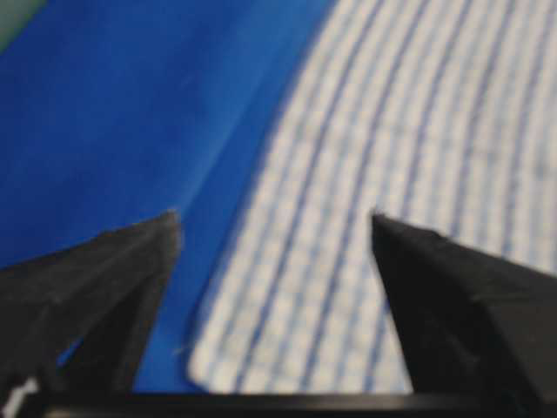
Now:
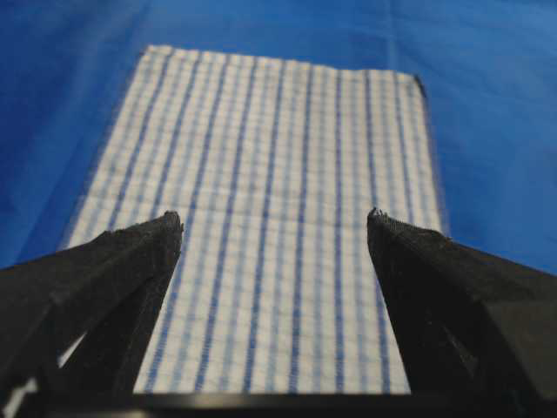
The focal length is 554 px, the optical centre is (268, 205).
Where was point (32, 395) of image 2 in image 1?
on the gripper
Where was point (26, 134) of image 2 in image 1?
[214, 37]
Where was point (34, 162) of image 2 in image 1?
[220, 77]
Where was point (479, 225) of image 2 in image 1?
out of view
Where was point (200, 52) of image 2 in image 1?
out of view
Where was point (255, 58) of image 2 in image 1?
out of view
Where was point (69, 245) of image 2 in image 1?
[252, 197]
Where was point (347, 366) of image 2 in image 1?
out of view
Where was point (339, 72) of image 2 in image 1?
out of view
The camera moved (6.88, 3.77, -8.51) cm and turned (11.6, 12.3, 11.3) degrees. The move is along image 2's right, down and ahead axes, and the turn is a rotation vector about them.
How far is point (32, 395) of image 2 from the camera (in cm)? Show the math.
Same point in image 1: it moves with the camera, so can't triangulate
Depth by eye ~ 8.6 cm
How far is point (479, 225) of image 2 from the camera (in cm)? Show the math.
Same point in image 1: out of view, so can't triangulate
Depth by eye ~ 42.0 cm
